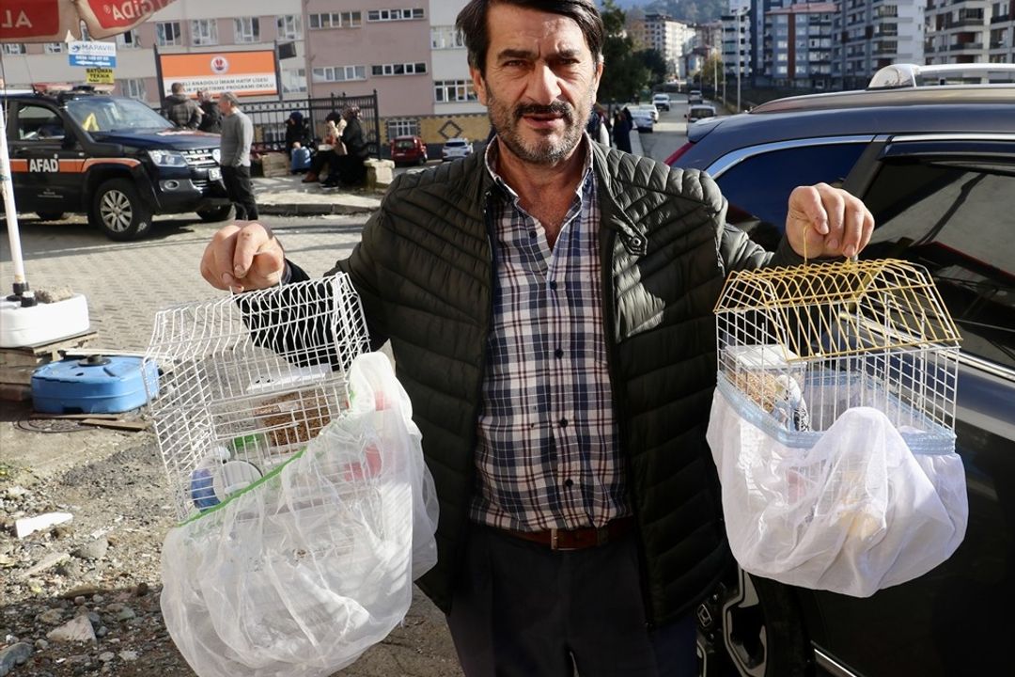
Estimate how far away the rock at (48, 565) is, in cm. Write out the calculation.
Opposite edges: (19, 577), (69, 553)
Physical size ≈ 24.4 cm
Size in pixels = sqrt((69 - 19)^2 + (577 - 553)^2) = 55 px
Focal length ≈ 990 px
Depth = focal length * physical size / size in pixels = 990 * 24.4 / 55 = 439.2 cm
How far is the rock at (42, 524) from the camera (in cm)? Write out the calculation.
Opposite edges: (15, 534), (72, 514)
Physical size ≈ 29.0 cm
Size in pixels = sqrt((72 - 15)^2 + (534 - 514)^2) = 60 px
Depth = focal length * physical size / size in pixels = 990 * 29.0 / 60 = 478.5 cm
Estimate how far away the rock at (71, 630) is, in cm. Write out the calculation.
Opposite edges: (46, 635), (95, 635)
Physical size ≈ 18.5 cm
Size in pixels = 95 - 46 = 49 px
Depth = focal length * physical size / size in pixels = 990 * 18.5 / 49 = 373.8 cm
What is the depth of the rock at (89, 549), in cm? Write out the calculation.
Opposite edges: (75, 556), (107, 540)
Physical size ≈ 16.4 cm
Size in pixels = sqrt((107 - 75)^2 + (556 - 540)^2) = 36 px
Depth = focal length * physical size / size in pixels = 990 * 16.4 / 36 = 451.0 cm
